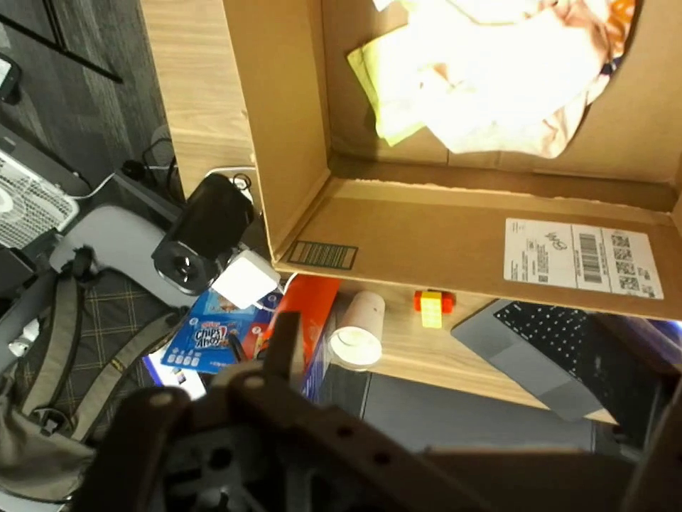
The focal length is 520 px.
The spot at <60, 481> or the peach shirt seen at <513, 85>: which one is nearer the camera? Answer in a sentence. Of the spot at <60, 481> and the peach shirt seen at <513, 85>, the camera is closer to the peach shirt seen at <513, 85>.
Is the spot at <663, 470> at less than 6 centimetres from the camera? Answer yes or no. No
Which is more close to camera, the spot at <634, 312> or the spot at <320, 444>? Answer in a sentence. Between the spot at <634, 312> and the spot at <320, 444>, the lens is nearest to the spot at <320, 444>.
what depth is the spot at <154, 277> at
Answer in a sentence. The z-distance from the camera to the spot at <154, 277> is 139.3 centimetres.
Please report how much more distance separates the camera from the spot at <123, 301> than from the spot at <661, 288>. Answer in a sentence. Along the viewing axis, the spot at <123, 301> lies beyond the spot at <661, 288> by 88.4 centimetres.
